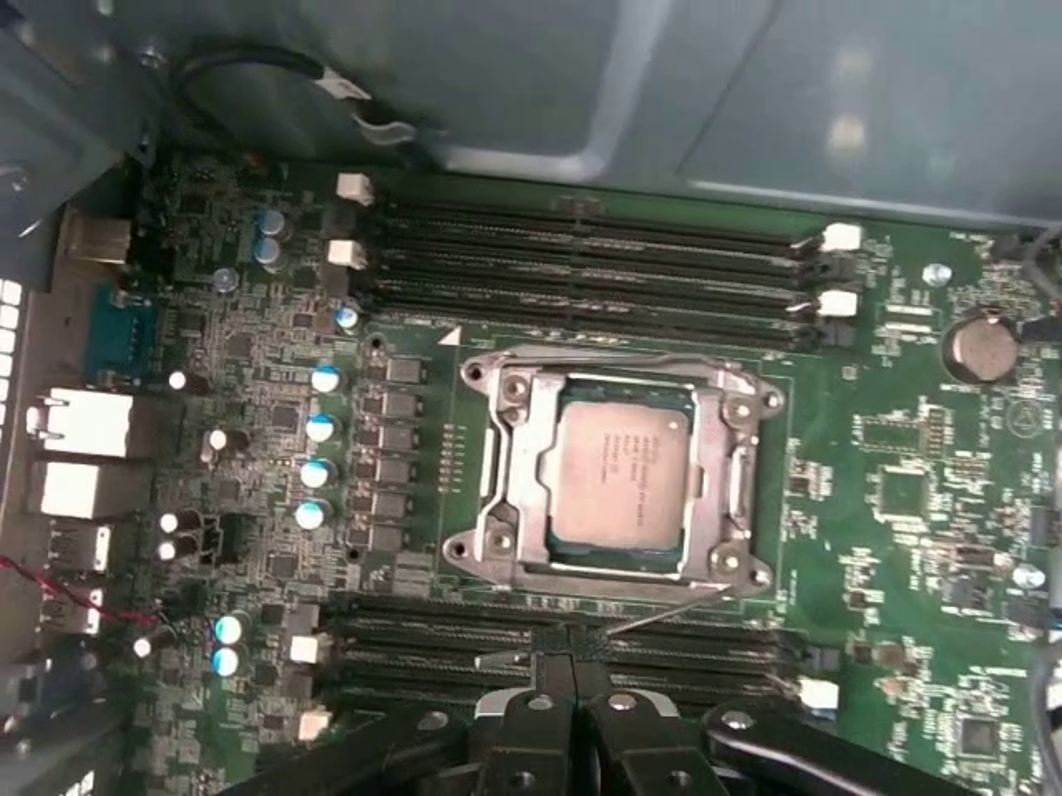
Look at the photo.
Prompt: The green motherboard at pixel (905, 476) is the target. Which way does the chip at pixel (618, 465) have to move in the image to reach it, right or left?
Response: Right

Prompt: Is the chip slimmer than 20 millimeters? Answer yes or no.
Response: No

